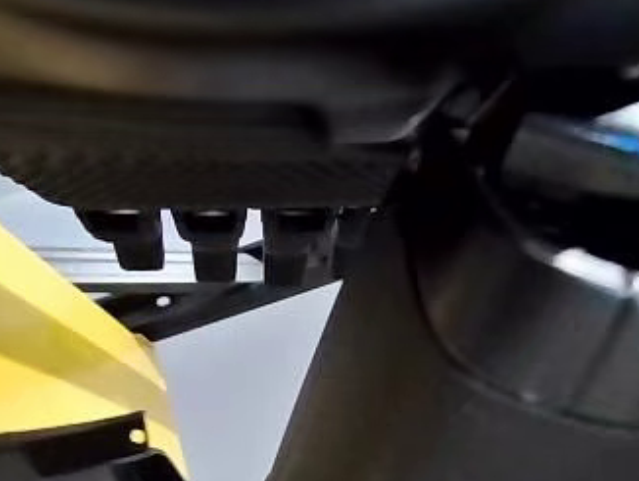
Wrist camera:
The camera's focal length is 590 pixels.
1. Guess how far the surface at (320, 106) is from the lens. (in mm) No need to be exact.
57 mm.
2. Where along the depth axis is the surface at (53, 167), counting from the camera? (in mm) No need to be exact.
71 mm.
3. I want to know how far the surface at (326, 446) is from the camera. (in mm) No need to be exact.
66 mm.
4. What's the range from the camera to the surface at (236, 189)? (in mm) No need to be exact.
78 mm.
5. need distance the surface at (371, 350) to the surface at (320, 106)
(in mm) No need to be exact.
25 mm.
